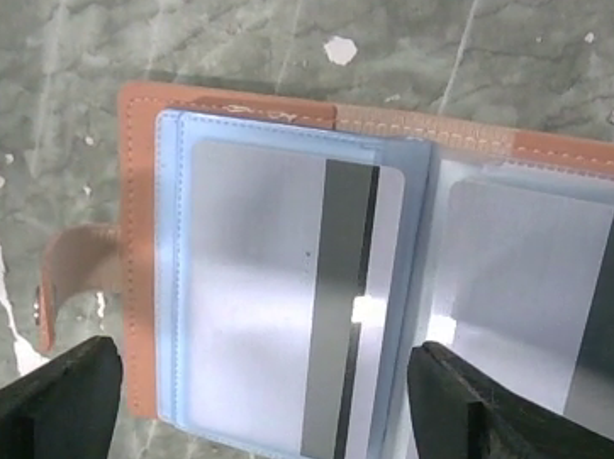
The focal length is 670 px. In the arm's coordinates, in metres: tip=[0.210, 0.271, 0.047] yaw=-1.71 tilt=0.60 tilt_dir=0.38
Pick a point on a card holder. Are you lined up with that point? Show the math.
Card holder: pixel (285, 258)
Spot straight below the gripper: (310, 303)
Error right in the image ≈ -0.007 m
Error up in the image ≈ 0.011 m
Image right, in the arm's axes = (cos(yaw), sin(yaw)) = (cos(-1.71), sin(-1.71)) = (-0.139, -0.990)
Image up, in the arm's axes = (-sin(yaw), cos(yaw)) = (0.990, -0.139)
Move = error right × image right + error up × image up = -0.007 × (-0.139, -0.990) + 0.011 × (0.990, -0.139) = (0.012, 0.005) m
New position = tip + move = (0.210, 0.271) + (0.012, 0.005) = (0.222, 0.276) m
Distance to move = √(0.012² + 0.005²) = 0.013 m
Lined up (within 0.02 m)? 0.013 < 0.02, so yes
